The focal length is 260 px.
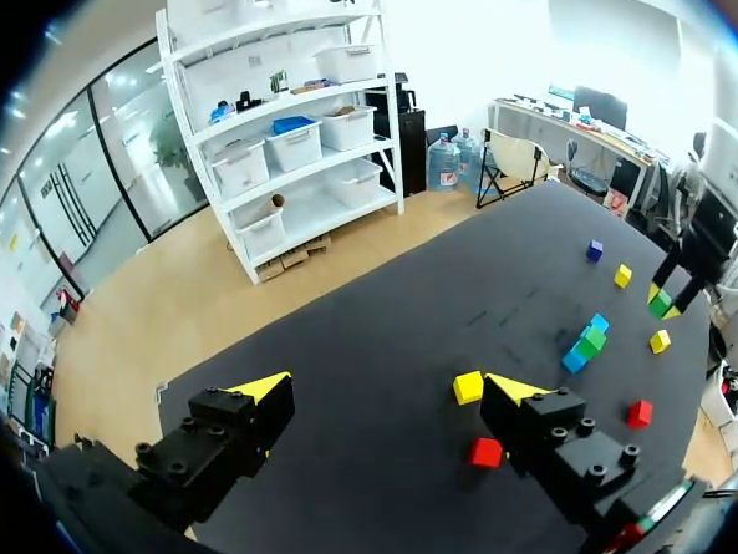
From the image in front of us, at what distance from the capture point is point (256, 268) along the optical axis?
1.548m

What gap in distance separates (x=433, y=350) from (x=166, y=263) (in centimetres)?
252.9

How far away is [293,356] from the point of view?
35.9 cm

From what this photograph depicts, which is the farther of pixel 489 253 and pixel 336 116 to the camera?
pixel 336 116

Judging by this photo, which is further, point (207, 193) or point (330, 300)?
point (207, 193)

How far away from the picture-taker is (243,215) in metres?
1.389

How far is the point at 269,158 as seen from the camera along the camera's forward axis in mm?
1262

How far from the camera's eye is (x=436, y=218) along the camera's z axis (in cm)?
176.5

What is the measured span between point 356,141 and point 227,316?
1.272 m

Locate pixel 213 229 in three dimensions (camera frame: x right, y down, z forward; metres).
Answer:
(-1.464, -0.445, 2.124)

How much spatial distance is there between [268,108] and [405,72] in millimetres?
1153

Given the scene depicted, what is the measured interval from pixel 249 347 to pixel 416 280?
0.967 feet

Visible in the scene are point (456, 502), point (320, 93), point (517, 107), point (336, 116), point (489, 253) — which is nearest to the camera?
point (456, 502)

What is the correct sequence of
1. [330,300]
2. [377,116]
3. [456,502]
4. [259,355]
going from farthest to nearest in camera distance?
[377,116], [330,300], [259,355], [456,502]

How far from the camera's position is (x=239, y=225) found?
4.526ft

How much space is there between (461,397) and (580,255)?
0.417 metres

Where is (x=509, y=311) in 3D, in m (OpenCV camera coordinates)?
(0.216, 0.054, 0.361)

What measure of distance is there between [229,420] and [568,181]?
211.1cm

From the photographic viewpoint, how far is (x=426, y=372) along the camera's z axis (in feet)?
1.045

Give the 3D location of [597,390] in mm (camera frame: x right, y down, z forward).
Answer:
(322, 161, 238)

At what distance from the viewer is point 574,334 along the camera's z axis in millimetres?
310

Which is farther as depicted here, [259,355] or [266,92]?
[266,92]

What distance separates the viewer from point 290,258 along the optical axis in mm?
1571
